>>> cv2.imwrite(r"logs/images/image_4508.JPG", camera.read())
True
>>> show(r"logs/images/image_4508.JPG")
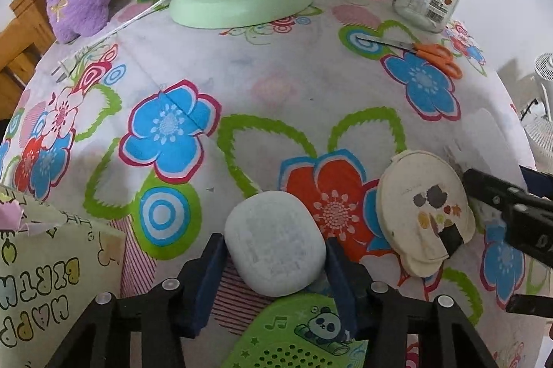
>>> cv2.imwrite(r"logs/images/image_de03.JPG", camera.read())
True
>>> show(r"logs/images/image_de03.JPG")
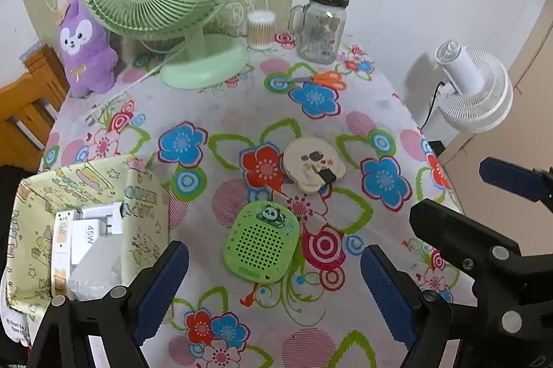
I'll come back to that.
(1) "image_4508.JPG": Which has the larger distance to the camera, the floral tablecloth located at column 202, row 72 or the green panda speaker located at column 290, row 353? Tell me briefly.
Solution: Probably the floral tablecloth.
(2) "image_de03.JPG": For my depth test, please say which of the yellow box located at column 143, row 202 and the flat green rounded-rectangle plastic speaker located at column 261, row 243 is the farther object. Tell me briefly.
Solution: The flat green rounded-rectangle plastic speaker, it's more distant.
